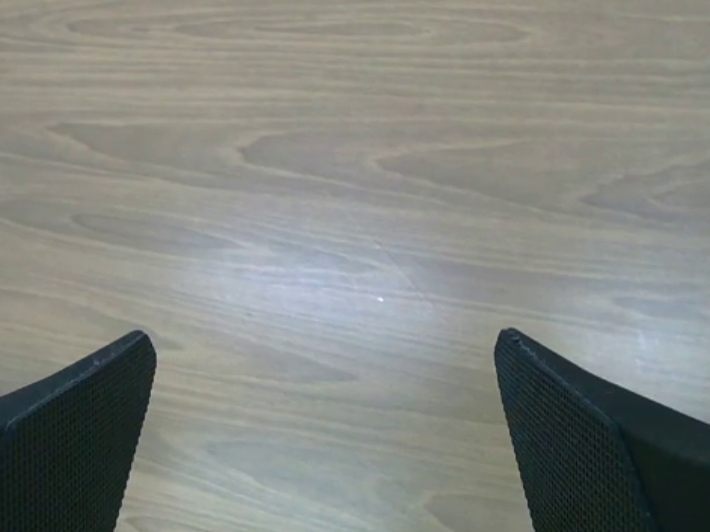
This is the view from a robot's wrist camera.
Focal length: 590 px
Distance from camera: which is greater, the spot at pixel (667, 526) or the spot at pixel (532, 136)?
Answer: The farther one is the spot at pixel (532, 136).
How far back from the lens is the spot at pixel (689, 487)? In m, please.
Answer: Its depth is about 0.067 m.
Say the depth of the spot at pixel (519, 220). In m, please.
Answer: I'd estimate 0.371 m.
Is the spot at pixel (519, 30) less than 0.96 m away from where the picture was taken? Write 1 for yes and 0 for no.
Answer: 1
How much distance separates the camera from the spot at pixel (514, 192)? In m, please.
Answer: The spot at pixel (514, 192) sits about 0.374 m away.
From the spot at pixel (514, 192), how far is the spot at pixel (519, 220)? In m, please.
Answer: About 0.019 m, straight-line.
